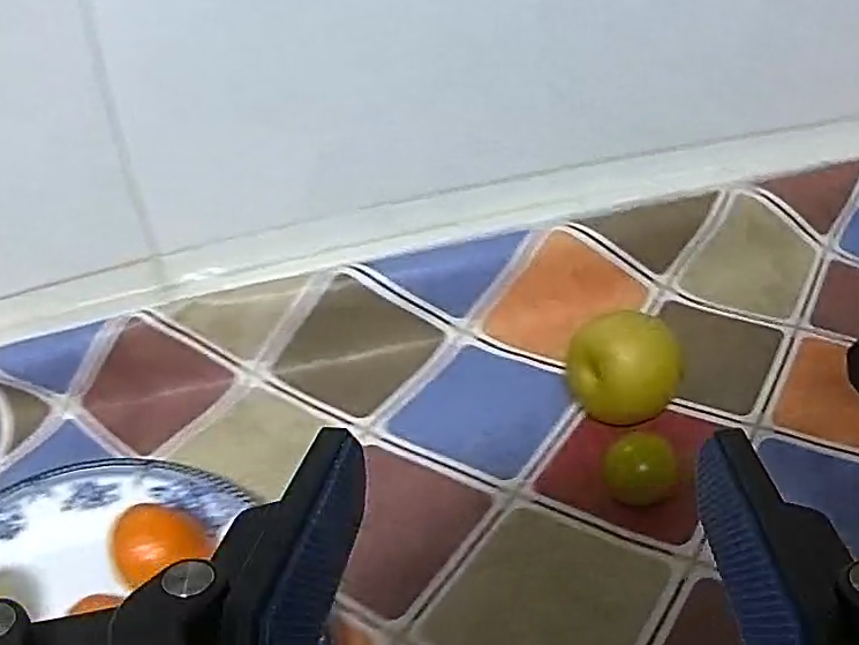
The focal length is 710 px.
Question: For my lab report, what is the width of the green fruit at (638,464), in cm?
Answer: 2.8

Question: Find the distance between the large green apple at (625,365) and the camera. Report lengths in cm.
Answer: 28.1

